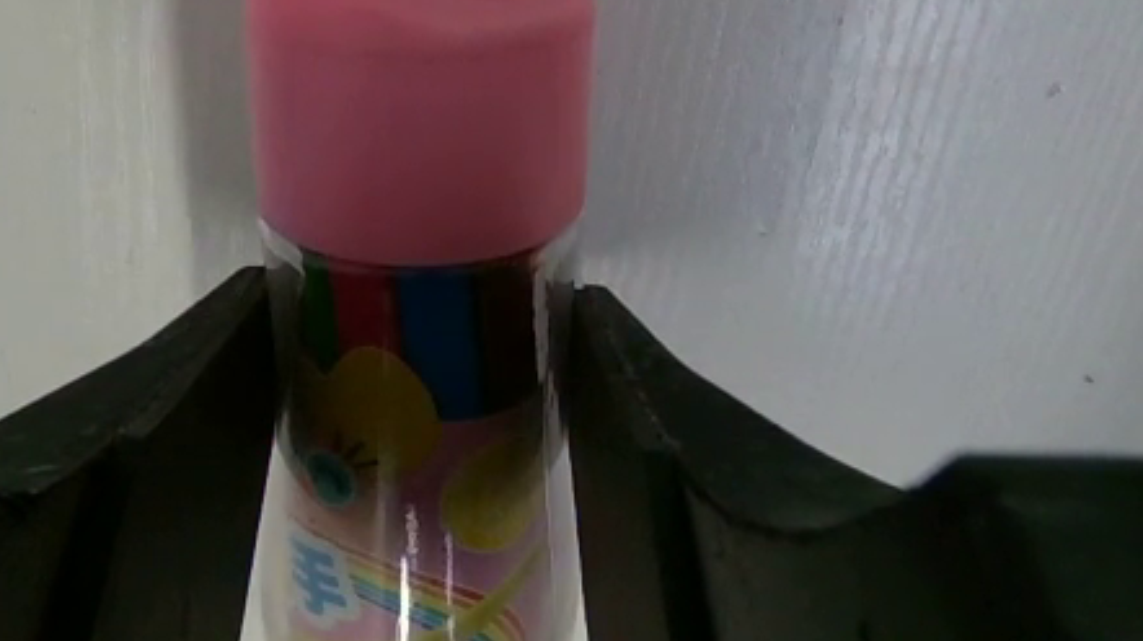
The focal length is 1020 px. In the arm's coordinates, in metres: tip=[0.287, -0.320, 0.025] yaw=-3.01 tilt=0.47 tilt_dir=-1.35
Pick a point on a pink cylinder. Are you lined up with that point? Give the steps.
Pink cylinder: pixel (420, 96)
Where the gripper would land: (421, 298)
Error right in the picture ≈ 0.001 m
Error up in the picture ≈ 0.035 m
Picture right, in the arm's axes = (cos(yaw), sin(yaw)) = (cos(-3.01), sin(-3.01)) = (-0.991, -0.131)
Picture up, in the arm's axes = (-sin(yaw), cos(yaw)) = (0.131, -0.991)
Move = error right · picture right + error up · picture up = 0.001 · (-0.991, -0.131) + 0.035 · (0.131, -0.991) = (0.004, -0.035) m
Target = tip + move = (0.287, -0.320) + (0.004, -0.035) = (0.291, -0.355) m
Distance to move = √(0.004² + (-0.035)²) = 0.035 m
Lined up (within 0.02 m)? 0.035 ≥ 0.02, so no
